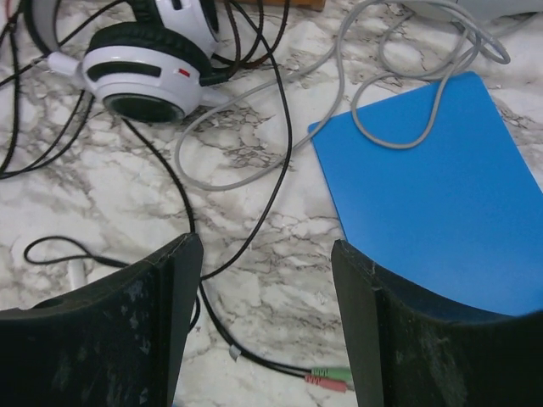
The white-and-black headphones, as compared with the plain blue board at pixel column 445, row 211, is found further to the left in the image.
For the white-and-black headphones versus the plain blue board at pixel column 445, row 211 in the camera frame, the vertical direction is up.
